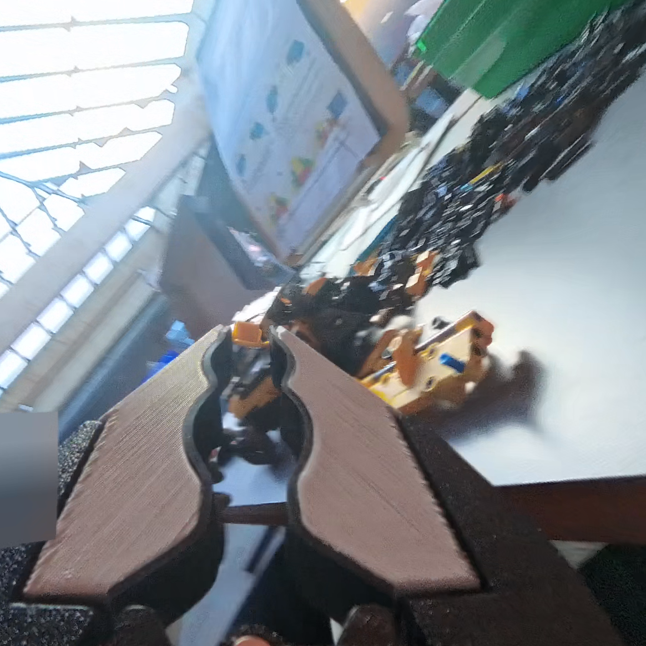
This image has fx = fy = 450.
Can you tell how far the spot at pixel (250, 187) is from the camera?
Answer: 0.803 m.
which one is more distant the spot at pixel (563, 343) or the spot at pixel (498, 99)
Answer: The spot at pixel (498, 99).
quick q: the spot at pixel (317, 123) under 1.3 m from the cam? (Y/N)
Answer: Y.
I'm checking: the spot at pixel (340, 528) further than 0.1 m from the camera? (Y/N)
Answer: N.
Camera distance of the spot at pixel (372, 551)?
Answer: 0.067 m.
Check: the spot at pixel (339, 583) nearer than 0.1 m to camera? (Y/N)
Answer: Y.
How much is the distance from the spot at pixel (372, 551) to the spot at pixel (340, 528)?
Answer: 0.006 m.
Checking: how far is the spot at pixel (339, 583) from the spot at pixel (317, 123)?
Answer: 0.667 m.
